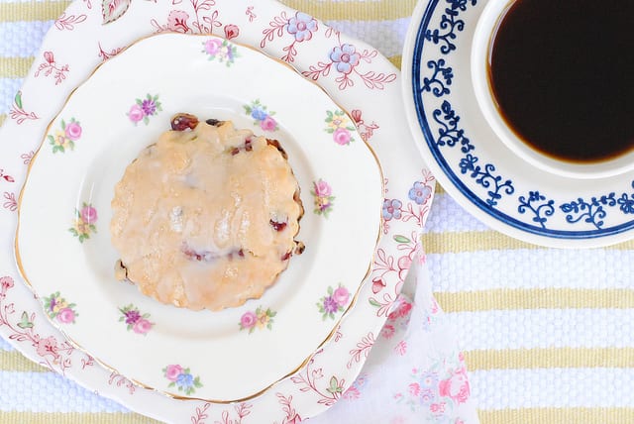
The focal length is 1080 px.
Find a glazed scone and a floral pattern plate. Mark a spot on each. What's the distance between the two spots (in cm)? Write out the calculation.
Glazed scone: pixel (207, 215), depth ≈ 46.0 cm
Floral pattern plate: pixel (105, 160), depth ≈ 48.7 cm
Gap in the image plane ≈ 5.4 cm
Depth gap = 48.7 - 46.0 = 2.7 cm
Distance = √(gap in the image plane² + depth gap²) = √(5.4² + 2.7²) = 6.0 cm
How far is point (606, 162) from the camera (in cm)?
45.0
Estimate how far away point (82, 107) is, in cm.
47.4
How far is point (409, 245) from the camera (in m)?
0.48
